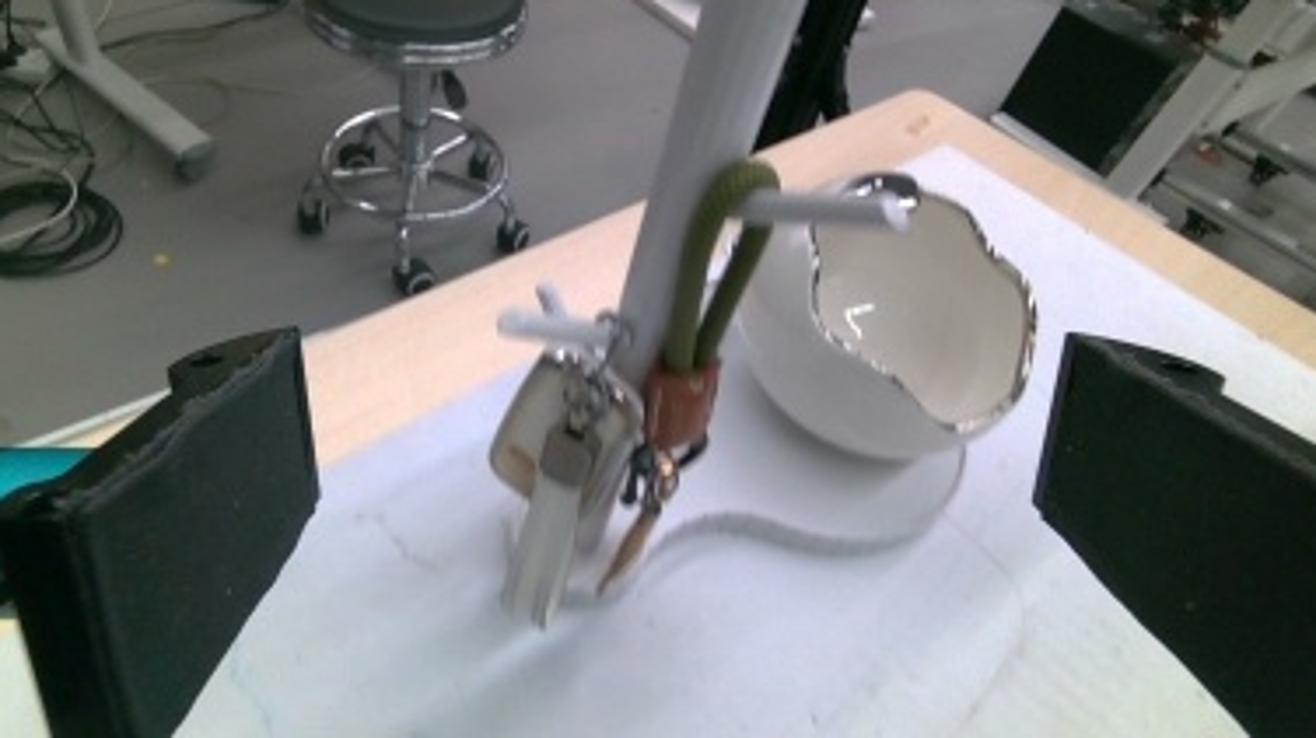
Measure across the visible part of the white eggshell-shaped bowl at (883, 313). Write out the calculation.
Physical span ≈ 13.6 cm
Edge pixels: (754, 365), (1030, 299)
Span in the image = √((1030 - 754)² + (365 - 299)²) = 284 px
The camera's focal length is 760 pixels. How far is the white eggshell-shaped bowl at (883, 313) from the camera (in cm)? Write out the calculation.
Depth = focal length · physical span / span in the image = 760 · 13.6 / 284 = 36.4 cm
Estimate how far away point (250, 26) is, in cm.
181.2
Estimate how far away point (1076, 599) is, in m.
0.347
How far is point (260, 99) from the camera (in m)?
1.613
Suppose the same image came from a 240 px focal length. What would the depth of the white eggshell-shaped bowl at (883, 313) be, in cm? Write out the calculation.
Depth = focal length · physical span / span in the image = 240 · 13.6 / 284 = 11.5 cm
